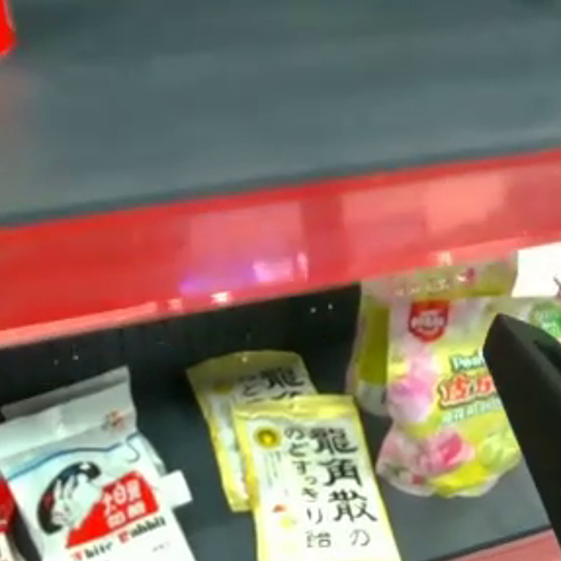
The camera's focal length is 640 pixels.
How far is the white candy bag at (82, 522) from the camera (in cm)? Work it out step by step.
Real size: about 11.9 cm
Edge pixels: (35, 542), (161, 489)
Size in the image = sqrt((161 - 35)^2 + (542 - 489)^2) = 137 px
Distance = focal length * real size / size in the image = 640 * 11.9 / 137 = 55.6 cm
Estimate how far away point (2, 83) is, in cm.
31.3
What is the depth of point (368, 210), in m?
0.249
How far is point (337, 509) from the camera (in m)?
0.598
